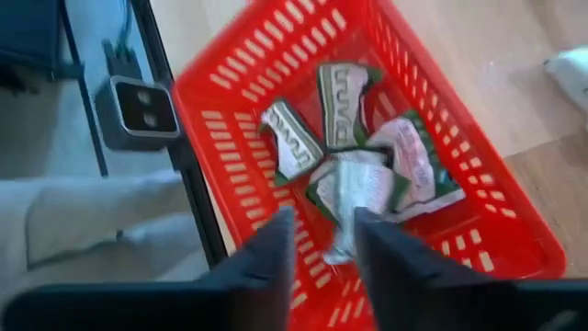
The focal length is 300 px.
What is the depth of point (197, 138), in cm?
15.6
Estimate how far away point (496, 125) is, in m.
0.142
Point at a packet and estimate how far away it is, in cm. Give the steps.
Position in the image: (300, 154)
Opposite edges: (265, 110), (303, 173)
Apparent size = sqrt((303 - 265)^2 + (173 - 110)^2) = 74 px
Real size ≈ 4.7 cm
Depth = focal length * real size / apparent size = 300 * 4.7 / 74 = 19.1 cm
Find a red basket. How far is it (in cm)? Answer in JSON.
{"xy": [288, 35], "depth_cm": 15.9}
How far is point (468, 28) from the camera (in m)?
0.147
